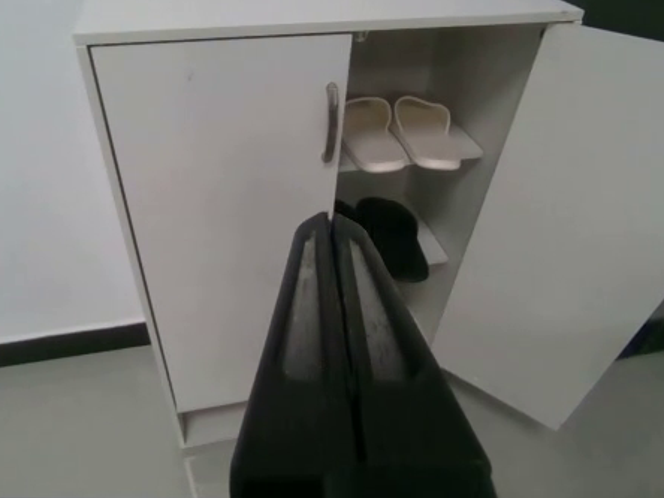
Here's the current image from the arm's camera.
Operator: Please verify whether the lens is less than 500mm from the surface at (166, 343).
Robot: No.
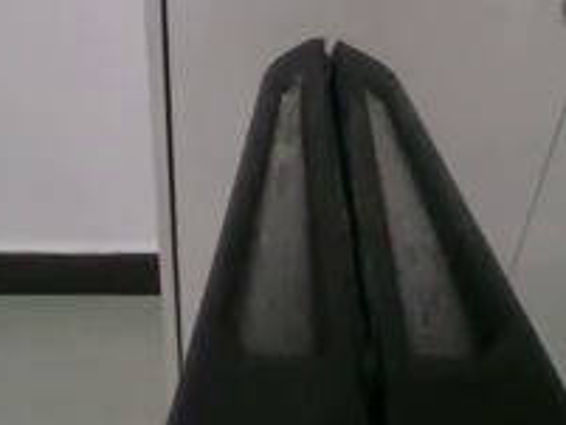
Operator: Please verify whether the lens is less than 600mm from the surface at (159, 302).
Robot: No.
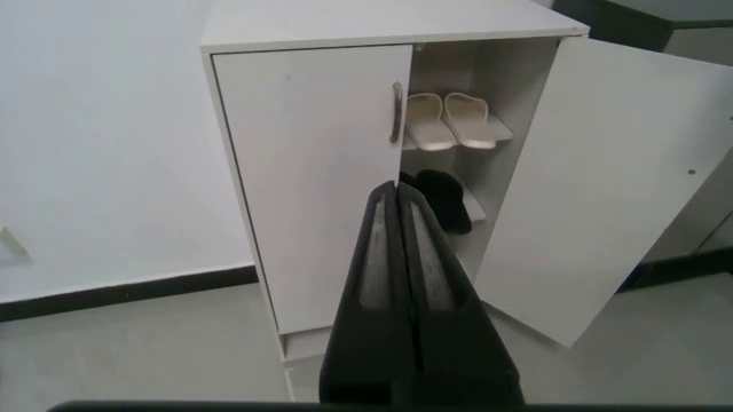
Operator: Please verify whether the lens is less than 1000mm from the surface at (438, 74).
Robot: Yes.
